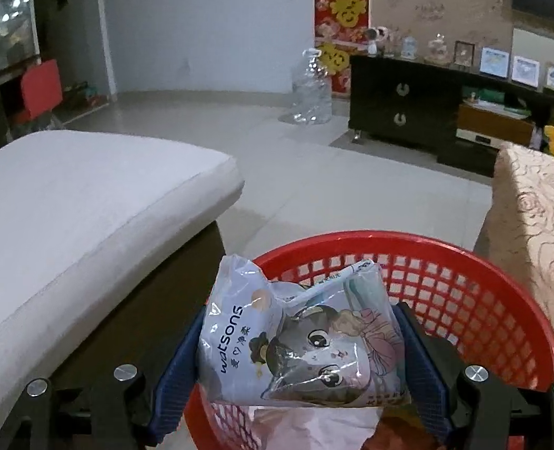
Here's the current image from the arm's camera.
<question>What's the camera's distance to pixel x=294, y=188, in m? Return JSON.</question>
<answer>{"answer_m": 1.214}</answer>
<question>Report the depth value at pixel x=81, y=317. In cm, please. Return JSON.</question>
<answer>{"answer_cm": 28.1}</answer>
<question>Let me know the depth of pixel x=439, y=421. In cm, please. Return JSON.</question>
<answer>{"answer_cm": 6.2}</answer>
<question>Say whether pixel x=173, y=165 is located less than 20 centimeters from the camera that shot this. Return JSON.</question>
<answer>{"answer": false}</answer>
